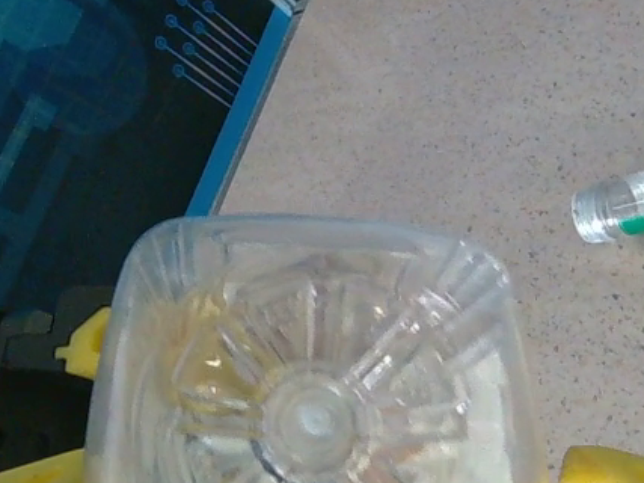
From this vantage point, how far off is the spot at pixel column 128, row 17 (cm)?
79.6 centimeters.
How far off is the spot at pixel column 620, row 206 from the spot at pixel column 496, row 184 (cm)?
13.2 centimeters.
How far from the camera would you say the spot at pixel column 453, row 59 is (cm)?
59.5 centimeters.
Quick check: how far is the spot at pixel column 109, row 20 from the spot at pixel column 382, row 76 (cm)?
37.8 centimeters.
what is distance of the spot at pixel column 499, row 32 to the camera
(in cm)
56.6 centimeters.
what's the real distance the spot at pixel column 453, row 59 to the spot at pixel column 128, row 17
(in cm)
45.3 centimeters.
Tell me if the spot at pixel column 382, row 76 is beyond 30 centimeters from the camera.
Yes.
